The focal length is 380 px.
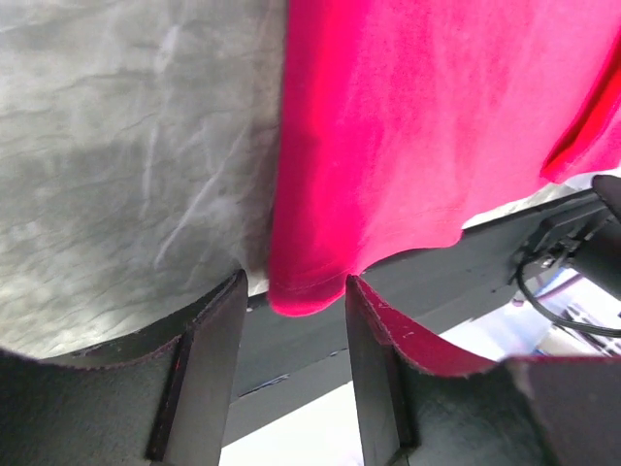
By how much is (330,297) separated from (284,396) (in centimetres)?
10.6

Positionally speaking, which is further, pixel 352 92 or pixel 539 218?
pixel 539 218

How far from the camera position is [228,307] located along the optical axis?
0.390ft

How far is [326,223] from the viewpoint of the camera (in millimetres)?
136

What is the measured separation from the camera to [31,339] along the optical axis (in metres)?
0.117

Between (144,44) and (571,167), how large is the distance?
24.3 cm

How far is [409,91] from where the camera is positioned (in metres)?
0.131

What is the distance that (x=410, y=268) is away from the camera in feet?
0.734

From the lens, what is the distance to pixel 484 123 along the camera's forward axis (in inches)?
6.66

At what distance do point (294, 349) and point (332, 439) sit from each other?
0.184 meters

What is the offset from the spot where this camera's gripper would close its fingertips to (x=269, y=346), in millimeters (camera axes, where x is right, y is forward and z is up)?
(-14, 41, -38)

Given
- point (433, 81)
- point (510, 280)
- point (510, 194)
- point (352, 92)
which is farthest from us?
point (510, 280)

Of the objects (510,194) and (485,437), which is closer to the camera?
(485,437)

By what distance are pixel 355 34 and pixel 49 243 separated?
0.099 metres

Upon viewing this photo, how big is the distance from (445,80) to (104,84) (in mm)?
113

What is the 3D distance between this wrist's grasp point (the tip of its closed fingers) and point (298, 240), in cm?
2.1

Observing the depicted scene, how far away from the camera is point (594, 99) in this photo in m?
0.211

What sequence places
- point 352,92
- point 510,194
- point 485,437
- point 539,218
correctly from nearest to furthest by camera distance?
point 485,437
point 352,92
point 510,194
point 539,218

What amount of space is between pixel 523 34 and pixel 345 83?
0.307 feet

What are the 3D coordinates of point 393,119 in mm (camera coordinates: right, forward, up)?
(30, 133, 41)

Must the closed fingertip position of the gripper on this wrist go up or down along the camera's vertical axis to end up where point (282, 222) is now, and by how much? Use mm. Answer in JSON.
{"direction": "up", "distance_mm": 22}

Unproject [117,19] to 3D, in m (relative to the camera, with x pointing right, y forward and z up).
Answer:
(-0.041, 0.080, 0.046)

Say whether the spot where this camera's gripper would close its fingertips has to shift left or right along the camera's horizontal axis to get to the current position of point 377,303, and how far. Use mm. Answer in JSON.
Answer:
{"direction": "right", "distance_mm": 26}

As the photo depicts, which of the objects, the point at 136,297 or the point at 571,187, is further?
the point at 571,187

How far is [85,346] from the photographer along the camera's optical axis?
130mm

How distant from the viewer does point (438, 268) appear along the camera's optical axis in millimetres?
244

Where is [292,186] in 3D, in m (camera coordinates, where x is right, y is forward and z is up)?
(-0.005, 0.126, 0.016)
